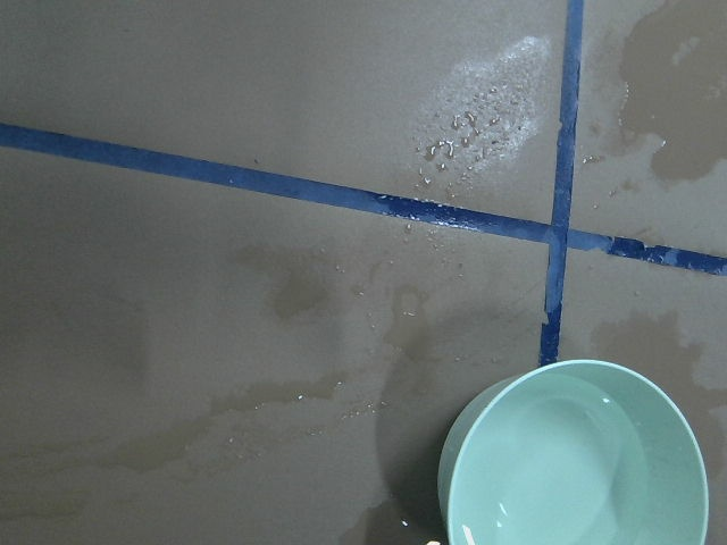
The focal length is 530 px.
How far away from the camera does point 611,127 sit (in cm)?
28.5

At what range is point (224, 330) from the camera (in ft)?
0.775

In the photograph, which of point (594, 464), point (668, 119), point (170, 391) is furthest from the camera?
point (668, 119)

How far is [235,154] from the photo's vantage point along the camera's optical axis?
244 millimetres

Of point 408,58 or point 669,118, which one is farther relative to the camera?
point 669,118

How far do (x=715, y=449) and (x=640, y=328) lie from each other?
0.254ft

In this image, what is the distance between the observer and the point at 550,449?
0.830 feet

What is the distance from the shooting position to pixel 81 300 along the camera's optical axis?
22.6cm

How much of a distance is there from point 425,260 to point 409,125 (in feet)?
0.222

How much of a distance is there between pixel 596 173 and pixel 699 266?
3.07 inches

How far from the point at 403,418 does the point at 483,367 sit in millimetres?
47

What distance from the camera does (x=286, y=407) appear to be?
0.238 m

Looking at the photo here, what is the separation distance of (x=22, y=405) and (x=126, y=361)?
0.044m

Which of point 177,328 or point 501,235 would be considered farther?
point 501,235

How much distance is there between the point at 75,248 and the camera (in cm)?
22.7

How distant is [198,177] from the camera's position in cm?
24.0

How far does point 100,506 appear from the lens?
0.721 feet

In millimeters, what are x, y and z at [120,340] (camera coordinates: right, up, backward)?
(-105, -28, -227)

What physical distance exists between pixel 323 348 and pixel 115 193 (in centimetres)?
11.5

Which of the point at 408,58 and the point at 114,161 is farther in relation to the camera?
the point at 408,58

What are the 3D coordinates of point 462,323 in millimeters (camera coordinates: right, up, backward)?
(48, -23, -259)

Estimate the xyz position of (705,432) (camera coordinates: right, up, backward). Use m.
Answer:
(0.183, -0.084, -0.281)

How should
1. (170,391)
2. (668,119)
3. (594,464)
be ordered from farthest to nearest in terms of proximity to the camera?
1. (668,119)
2. (594,464)
3. (170,391)
